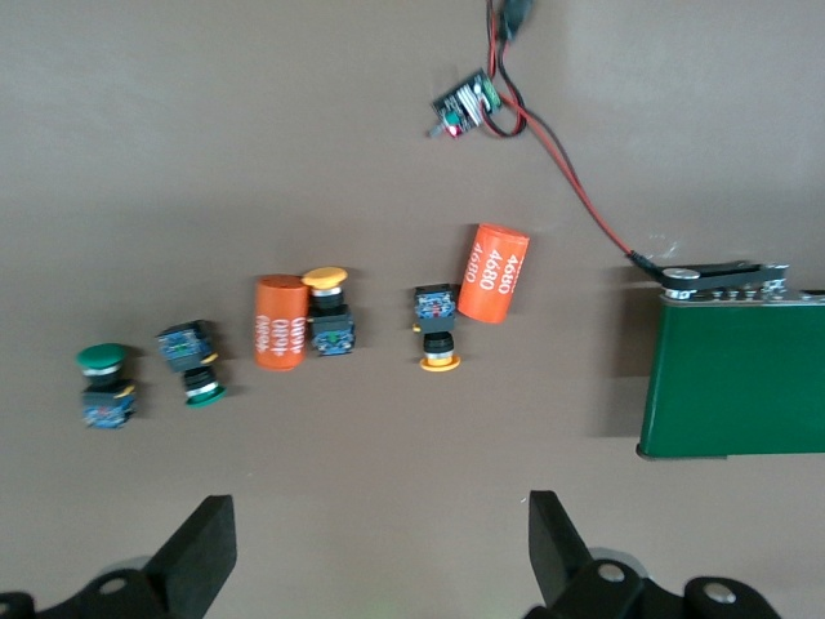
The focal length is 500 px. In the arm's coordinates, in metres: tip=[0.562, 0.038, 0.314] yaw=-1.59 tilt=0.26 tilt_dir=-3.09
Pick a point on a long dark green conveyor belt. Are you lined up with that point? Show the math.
Long dark green conveyor belt: at (734, 375)
Where the gripper would land: (398, 263)
Error right in the image: about 0.296 m
Error up in the image: about -0.091 m
Image right, in the arm's axes = (cos(yaw), sin(yaw)) = (cos(-1.59), sin(-1.59)) = (-0.019, -1.000)
Image up, in the arm's axes = (-sin(yaw), cos(yaw)) = (1.000, -0.019)
Move = error right * image right + error up * image up = 0.296 * (-0.019, -1.000) + (-0.091) * (1.000, -0.019) = (-0.097, -0.294) m
Target = tip + move = (0.562, 0.038) + (-0.097, -0.294) = (0.465, -0.256) m
Distance to move = sqrt((-0.097)^2 + (-0.294)^2) = 0.310 m
Lined up (within 0.02 m)? 0.310 >= 0.02, so no
